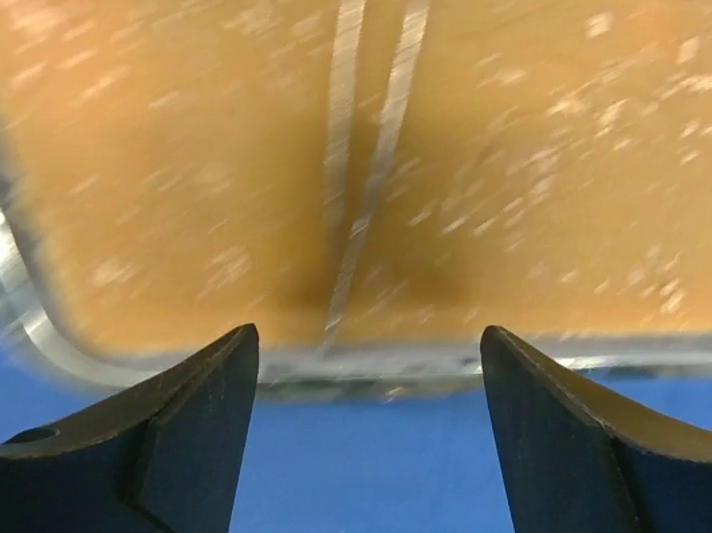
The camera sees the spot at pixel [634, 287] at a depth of 15.9 cm.
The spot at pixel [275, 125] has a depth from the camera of 13.8 cm.
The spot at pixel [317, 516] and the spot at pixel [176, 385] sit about 14.0 cm from each other.
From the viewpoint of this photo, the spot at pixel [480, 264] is 15.6 cm away.
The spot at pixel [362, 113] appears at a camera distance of 13.7 cm.
